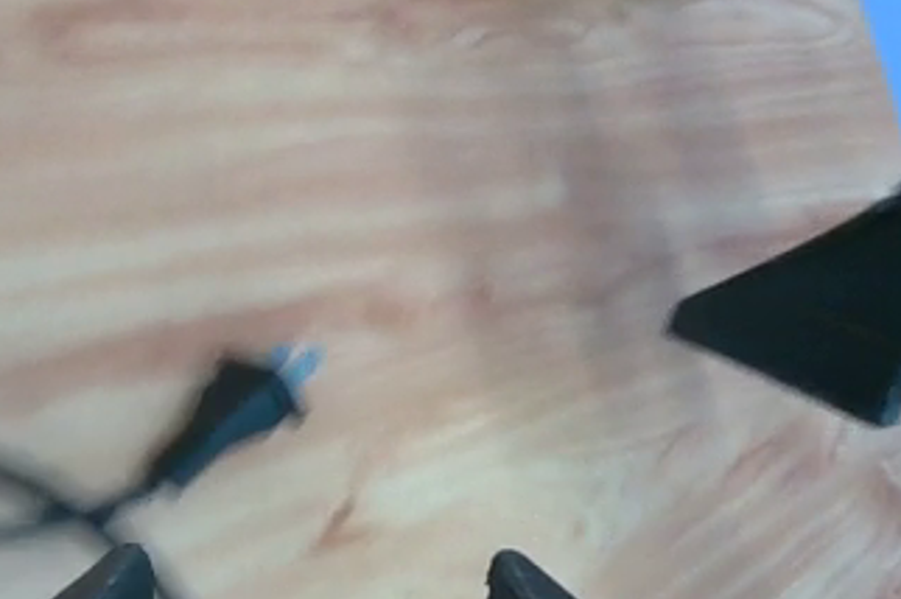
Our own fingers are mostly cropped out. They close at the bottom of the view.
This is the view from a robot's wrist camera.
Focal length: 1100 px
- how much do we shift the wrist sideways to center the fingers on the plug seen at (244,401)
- 20 mm to the left
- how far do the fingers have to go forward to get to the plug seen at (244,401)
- approx. 113 mm
